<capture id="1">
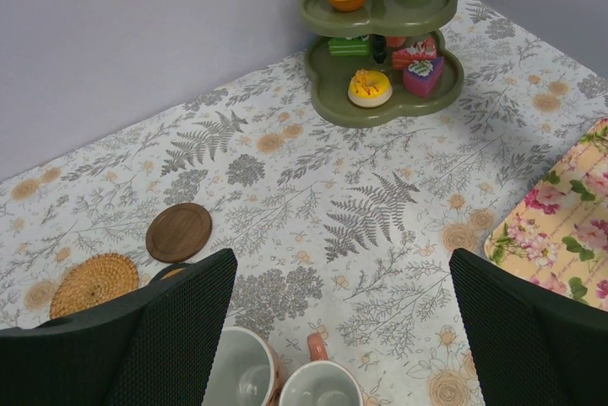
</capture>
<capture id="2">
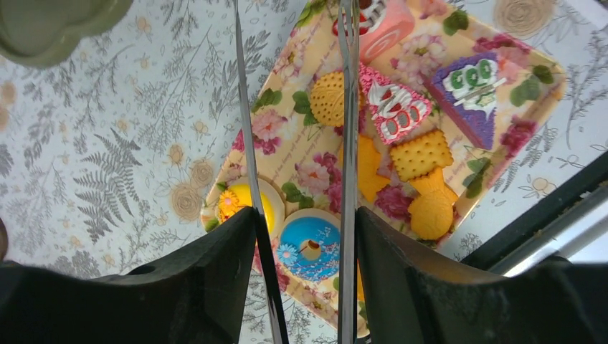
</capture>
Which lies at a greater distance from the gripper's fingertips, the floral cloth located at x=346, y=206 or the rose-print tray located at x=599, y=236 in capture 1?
The rose-print tray.
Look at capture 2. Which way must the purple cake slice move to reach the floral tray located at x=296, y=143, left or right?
Left.
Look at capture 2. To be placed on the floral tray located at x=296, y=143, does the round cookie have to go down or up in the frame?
Up.
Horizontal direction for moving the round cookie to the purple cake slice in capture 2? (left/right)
Right.
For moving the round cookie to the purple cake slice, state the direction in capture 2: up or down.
Up.
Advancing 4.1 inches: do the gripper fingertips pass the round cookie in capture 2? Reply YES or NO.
YES.
